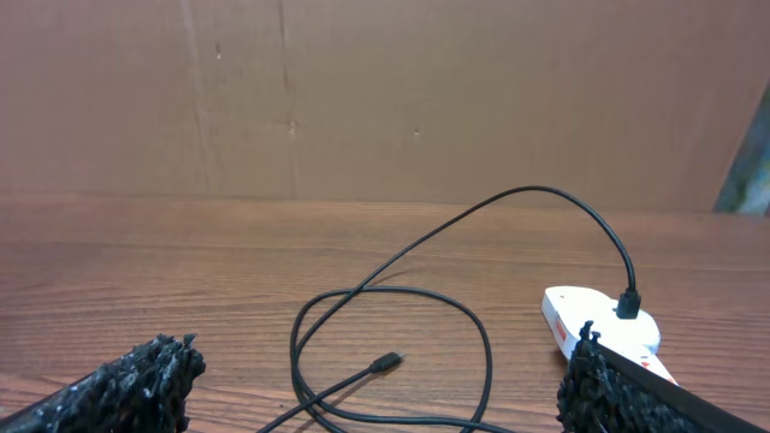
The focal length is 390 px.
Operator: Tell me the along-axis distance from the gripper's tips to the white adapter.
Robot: about 19.9 cm
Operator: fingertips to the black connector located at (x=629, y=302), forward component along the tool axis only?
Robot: about 16.5 cm
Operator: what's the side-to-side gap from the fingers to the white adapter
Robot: right 16.4 cm
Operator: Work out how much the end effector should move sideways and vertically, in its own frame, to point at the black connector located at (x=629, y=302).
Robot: right 18.4 cm, down 10.8 cm
